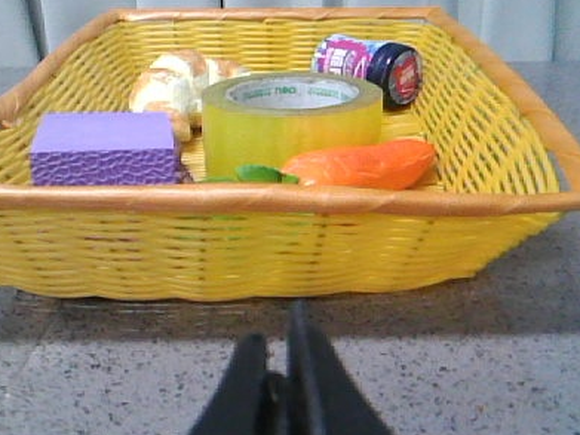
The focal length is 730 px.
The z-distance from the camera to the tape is 0.396 metres.
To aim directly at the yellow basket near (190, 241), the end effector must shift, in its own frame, down.
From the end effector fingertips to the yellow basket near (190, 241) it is 0.170 metres.
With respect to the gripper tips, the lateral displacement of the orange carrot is 0.065 metres to the right.
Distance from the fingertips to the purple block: 0.216 metres.
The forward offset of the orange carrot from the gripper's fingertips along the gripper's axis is 0.279 metres.
